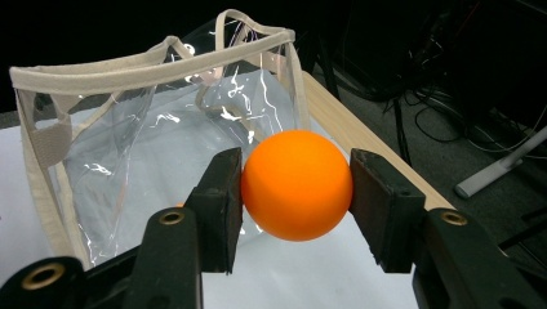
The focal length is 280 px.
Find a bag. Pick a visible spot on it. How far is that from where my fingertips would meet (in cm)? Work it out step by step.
Where the fingertips would meet: pixel (295, 170), depth ≈ 11.2 cm
Bag: pixel (101, 142), depth ≈ 36.2 cm
Ahead = object depth - fingertip depth = 36.2 - 11.2 = 25.0 cm
Right of the fingertips ≈ -23.2 cm
Down from the fingertips ≈ -2.2 cm
Distance = √(ahead² + right² + down²) = √(25.0² + (-23.2)² + (-2.2)²) = 34.2 cm
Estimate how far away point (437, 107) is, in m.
1.670
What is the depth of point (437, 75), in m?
1.779
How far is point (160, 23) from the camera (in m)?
1.146
